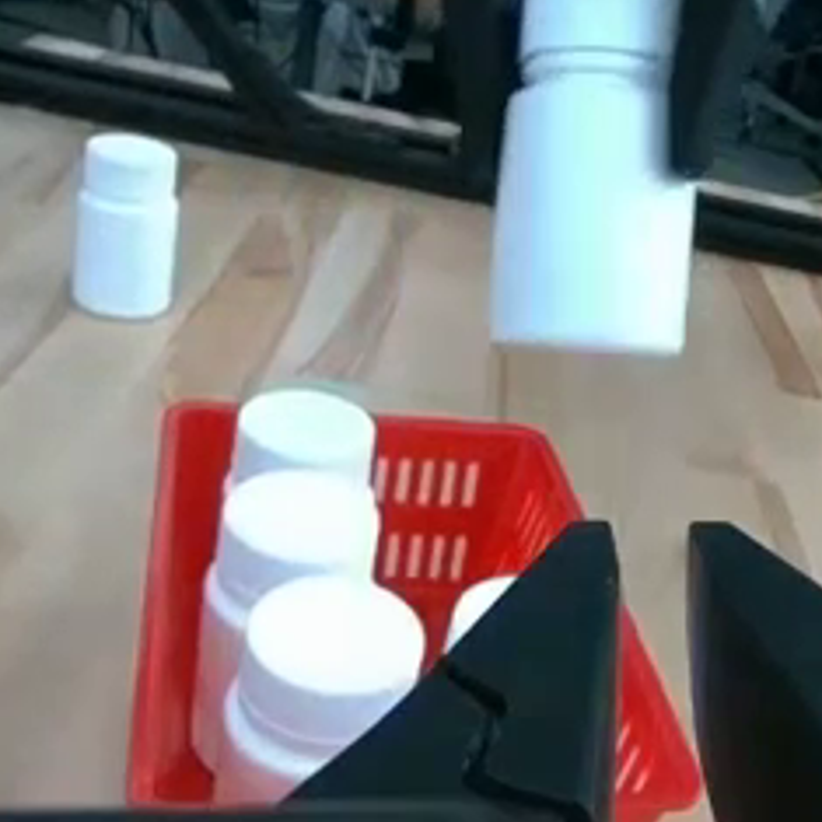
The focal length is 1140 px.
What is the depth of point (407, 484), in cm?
35.2
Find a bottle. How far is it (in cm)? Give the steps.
Position in the image: (337, 638)
Endpoints: (225, 755), (388, 592)
Span in pixels = √((388 − 225)² + (755 − 592)²) = 231 px
Real span ≈ 4.6 cm
Distance from the camera = focal length × real span ÷ span in pixels = 1140 × 4.6 ÷ 231 = 22.7 cm
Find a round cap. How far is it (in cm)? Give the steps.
Position in the image: (306, 431)
Endpoints: (239, 437), (372, 437)
Span in pixels = 372 − 239 = 133 px
Real span ≈ 3.4 cm
Distance from the camera = focal length × real span ÷ span in pixels = 1140 × 3.4 ÷ 133 = 29.1 cm
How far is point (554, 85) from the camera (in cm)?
21.4
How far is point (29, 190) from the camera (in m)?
0.599
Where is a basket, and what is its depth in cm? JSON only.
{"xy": [470, 480], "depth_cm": 35.6}
